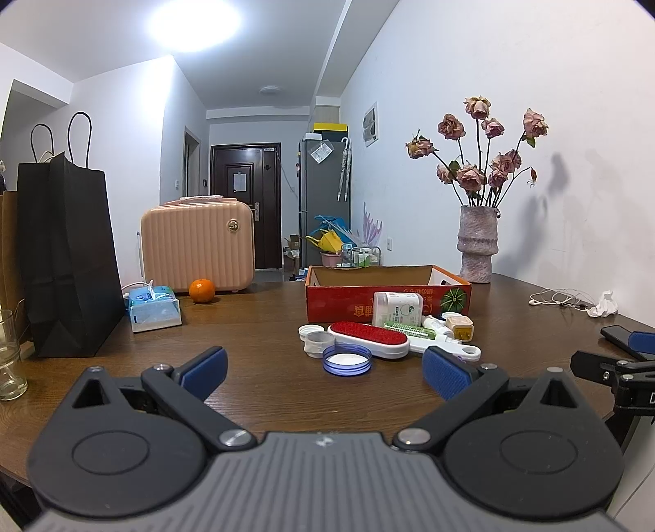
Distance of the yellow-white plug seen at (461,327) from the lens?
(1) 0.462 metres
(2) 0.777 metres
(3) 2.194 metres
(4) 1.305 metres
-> 1
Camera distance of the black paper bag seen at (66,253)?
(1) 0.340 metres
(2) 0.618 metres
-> 1
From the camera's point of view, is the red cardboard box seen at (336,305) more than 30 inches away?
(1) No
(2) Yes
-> 1
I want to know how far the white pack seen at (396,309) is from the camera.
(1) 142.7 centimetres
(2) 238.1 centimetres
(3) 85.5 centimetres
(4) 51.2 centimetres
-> 4
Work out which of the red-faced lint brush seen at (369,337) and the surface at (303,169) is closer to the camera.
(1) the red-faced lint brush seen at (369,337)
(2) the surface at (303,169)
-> 1
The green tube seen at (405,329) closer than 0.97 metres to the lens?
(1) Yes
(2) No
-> 1
